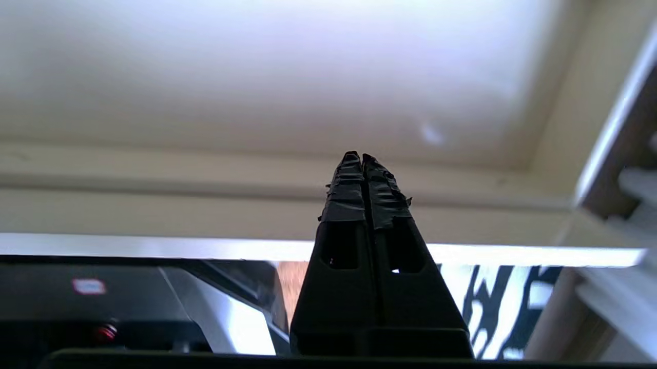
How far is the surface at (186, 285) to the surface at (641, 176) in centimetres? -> 94.7 cm.
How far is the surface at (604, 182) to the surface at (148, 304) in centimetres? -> 94.5 cm.
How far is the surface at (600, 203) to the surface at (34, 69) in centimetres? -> 102.4 cm.
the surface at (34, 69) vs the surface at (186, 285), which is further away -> The surface at (186, 285).
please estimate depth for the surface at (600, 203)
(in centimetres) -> 77.1 cm.
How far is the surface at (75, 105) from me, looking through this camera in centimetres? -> 29.2 cm.
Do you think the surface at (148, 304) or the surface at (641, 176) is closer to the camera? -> The surface at (148, 304).
